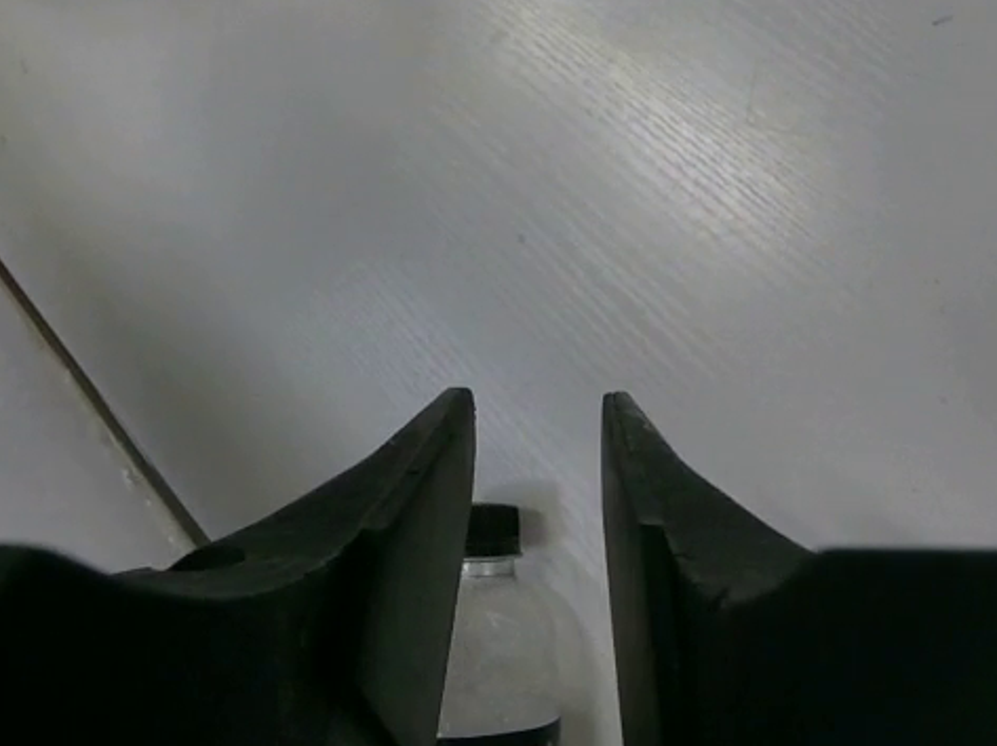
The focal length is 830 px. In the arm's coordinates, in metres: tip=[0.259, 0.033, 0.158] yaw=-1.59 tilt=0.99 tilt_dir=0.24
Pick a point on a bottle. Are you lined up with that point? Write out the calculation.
Bottle: at (498, 711)
Where the gripper would land if lowered vertically: (703, 388)
Error right in the image: about -0.057 m
Error up in the image: about -0.102 m
Image right, in the arm's axes = (cos(yaw), sin(yaw)) = (cos(-1.59), sin(-1.59)) = (-0.019, -1.000)
Image up, in the arm's axes = (-sin(yaw), cos(yaw)) = (1.000, -0.019)
Move = error right * image right + error up * image up = -0.057 * (-0.019, -1.000) + (-0.102) * (1.000, -0.019) = (-0.101, 0.059) m
New position = tip + move = (0.259, 0.033) + (-0.101, 0.059) = (0.158, 0.092) m
Distance to move = sqrt((-0.101)^2 + 0.059^2) = 0.117 m
Lined up (within 0.02 m)? 0.117 >= 0.02, so no
